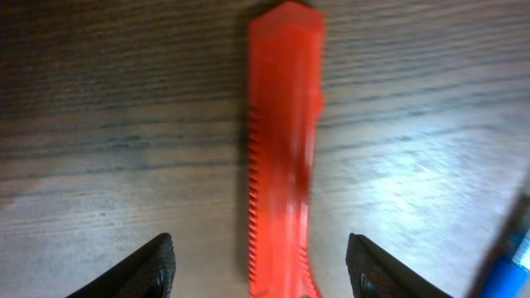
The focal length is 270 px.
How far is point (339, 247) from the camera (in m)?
0.132
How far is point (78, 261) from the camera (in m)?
0.139
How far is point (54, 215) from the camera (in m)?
0.127
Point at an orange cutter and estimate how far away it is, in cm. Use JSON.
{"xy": [286, 31], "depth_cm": 8.5}
